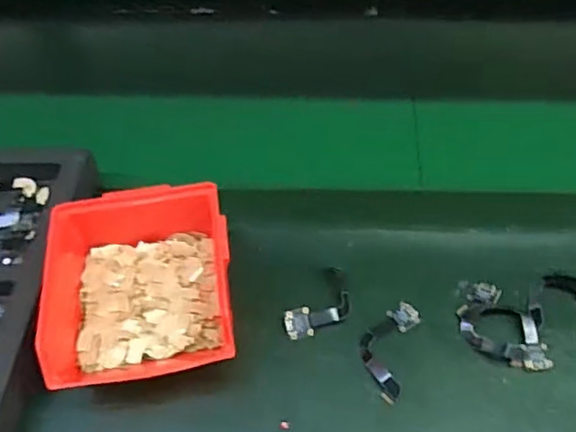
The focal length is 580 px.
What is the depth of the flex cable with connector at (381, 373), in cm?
42.3
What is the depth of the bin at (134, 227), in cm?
42.1
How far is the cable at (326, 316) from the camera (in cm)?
44.2
